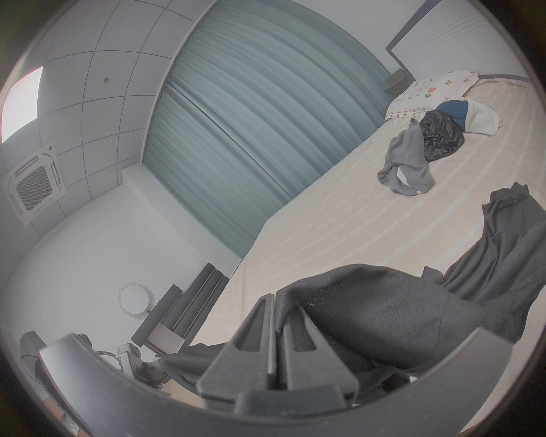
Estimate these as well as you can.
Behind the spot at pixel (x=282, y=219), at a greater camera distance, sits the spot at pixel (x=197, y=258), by 1.16 m.
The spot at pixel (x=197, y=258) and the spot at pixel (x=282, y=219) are 1.94 m apart.
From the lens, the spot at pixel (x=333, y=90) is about 1.04 m away.
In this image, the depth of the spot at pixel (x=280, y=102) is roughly 1.23 m.
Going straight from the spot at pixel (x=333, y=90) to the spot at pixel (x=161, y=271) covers 3.29 m.
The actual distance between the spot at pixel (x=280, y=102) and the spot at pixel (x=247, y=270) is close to 1.54 m.
